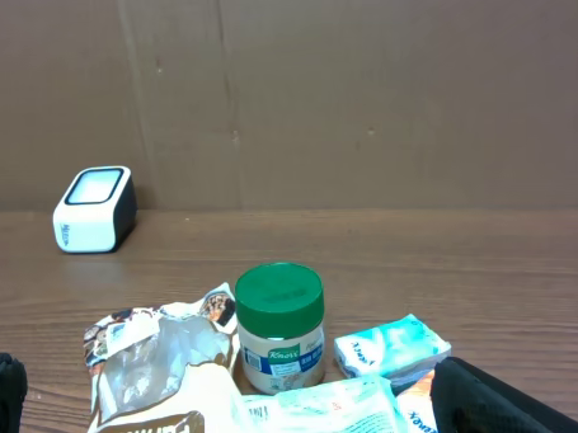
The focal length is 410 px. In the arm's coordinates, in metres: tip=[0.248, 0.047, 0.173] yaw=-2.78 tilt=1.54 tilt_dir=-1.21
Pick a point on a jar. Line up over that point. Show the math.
Jar: pixel (278, 290)
Going straight down, the gripper lands: below the picture
Error right in the picture ≈ 0.018 m
Error up in the picture ≈ 0.178 m
Picture right, in the arm's axes = (cos(yaw), sin(yaw)) = (cos(-2.78), sin(-2.78)) = (-0.935, -0.354)
Picture up, in the arm's axes = (-sin(yaw), cos(yaw)) = (0.354, -0.935)
Move = error right × picture right + error up × picture up = 0.018 × (-0.935, -0.354) + 0.178 × (0.354, -0.935) = (0.046, -0.173) m
Target = tip + move = (0.248, 0.047) + (0.046, -0.173) = (0.294, -0.126) m
Length of the move = √(0.046² + (-0.173)²) = 0.179 m
Lined up before moving (within 0.02 m)? 0.179 ≥ 0.02, so no
